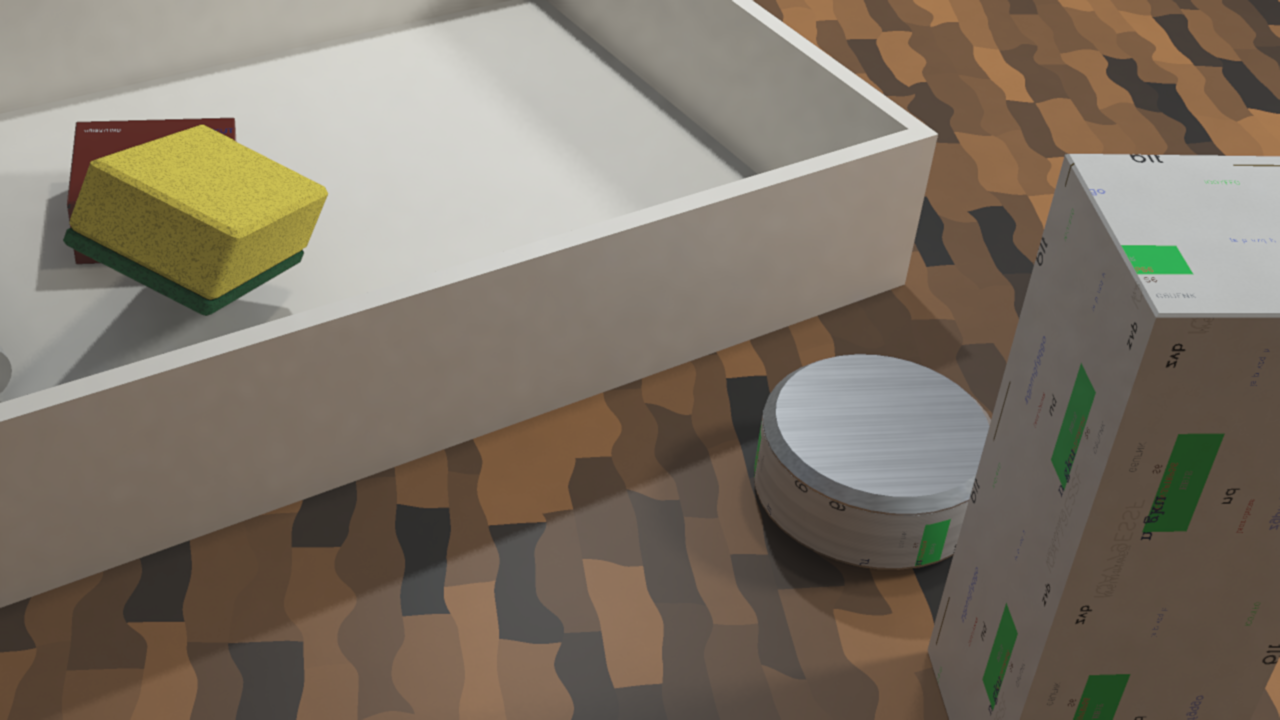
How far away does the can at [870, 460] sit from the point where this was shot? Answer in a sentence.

The camera sees the can at [870, 460] at a depth of 59.3 centimetres.

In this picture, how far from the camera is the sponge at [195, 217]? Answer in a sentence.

The distance between the lens and the sponge at [195, 217] is 58.8 centimetres.

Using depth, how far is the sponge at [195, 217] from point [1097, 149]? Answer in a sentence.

The 3D distance between the sponge at [195, 217] and point [1097, 149] comes to 45.7 centimetres.

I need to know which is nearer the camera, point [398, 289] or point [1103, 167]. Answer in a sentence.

Of point [398, 289] and point [1103, 167], nearest the camera position is point [1103, 167].

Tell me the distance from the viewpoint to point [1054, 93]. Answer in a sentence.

In camera coordinates, point [1054, 93] has a depth of 88.2 centimetres.

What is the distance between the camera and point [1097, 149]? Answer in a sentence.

The distance between the lens and point [1097, 149] is 84.1 centimetres.

